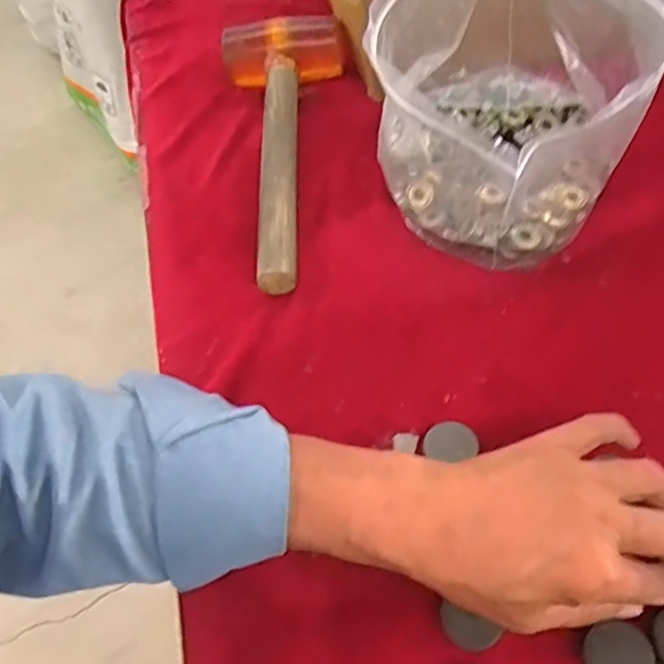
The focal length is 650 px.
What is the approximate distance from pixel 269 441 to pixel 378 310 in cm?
16.0

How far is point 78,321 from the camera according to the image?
4.695ft

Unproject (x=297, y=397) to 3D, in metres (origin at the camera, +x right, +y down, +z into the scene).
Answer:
(-0.023, 0.044, 0.442)

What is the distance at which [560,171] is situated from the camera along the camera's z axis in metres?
0.478

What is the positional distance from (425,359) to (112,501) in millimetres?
217

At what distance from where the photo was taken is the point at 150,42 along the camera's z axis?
0.652m

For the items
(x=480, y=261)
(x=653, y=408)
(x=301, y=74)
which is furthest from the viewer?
(x=301, y=74)

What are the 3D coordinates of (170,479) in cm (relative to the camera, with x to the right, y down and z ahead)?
(-7.6, 6.9, 31.5)

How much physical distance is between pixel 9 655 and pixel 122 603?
18.0 cm

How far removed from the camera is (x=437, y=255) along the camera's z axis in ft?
1.580

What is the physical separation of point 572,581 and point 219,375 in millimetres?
255

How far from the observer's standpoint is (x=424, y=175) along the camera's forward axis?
0.477 m

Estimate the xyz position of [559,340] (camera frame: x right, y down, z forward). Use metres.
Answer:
(0.159, 0.006, 0.447)

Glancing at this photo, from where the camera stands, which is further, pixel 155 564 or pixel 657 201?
pixel 657 201

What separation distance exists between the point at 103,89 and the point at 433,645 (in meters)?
1.315

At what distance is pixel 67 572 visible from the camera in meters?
0.324

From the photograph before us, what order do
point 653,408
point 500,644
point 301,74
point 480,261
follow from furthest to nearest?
point 301,74 > point 480,261 > point 653,408 > point 500,644

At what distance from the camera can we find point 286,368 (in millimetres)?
447

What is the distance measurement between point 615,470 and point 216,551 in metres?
0.204

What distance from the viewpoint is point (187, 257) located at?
0.489 meters

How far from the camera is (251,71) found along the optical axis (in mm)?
596

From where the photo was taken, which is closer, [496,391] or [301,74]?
[496,391]
